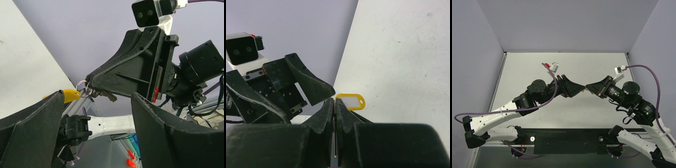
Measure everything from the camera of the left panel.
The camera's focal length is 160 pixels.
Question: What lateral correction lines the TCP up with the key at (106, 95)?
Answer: 1.0 cm right

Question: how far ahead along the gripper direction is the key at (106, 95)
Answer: 1.8 cm

